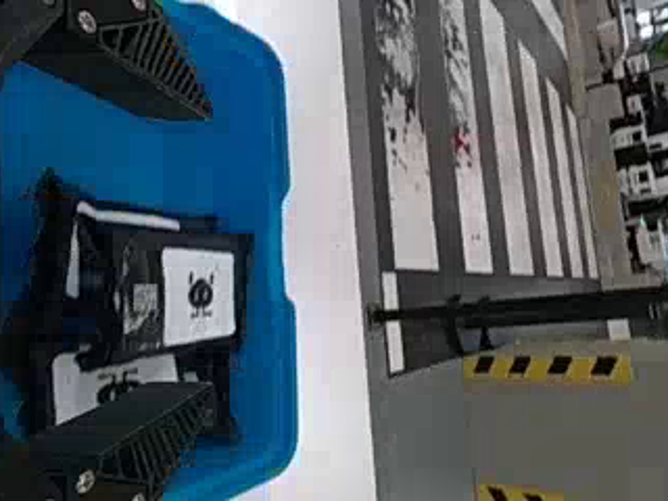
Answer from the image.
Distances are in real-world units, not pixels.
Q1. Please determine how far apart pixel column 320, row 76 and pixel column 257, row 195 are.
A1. About 24.3 centimeters

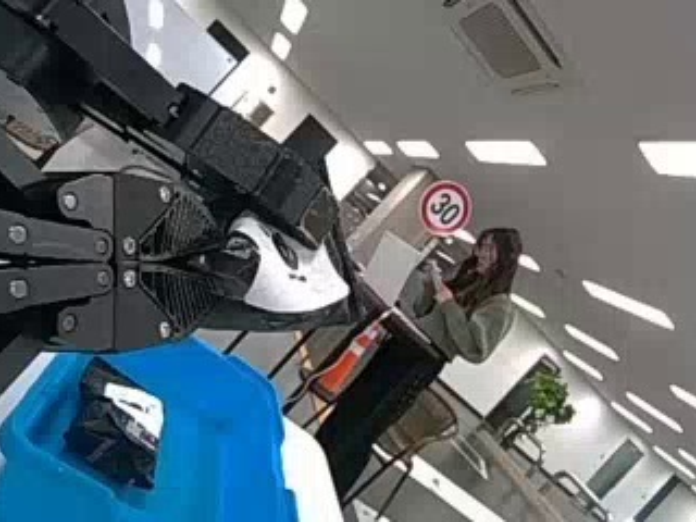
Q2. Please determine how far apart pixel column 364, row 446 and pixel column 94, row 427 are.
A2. About 171.0 centimeters

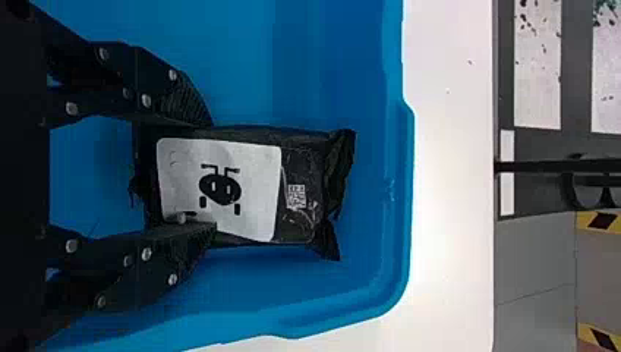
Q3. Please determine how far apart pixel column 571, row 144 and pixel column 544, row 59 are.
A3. About 47.6 centimeters

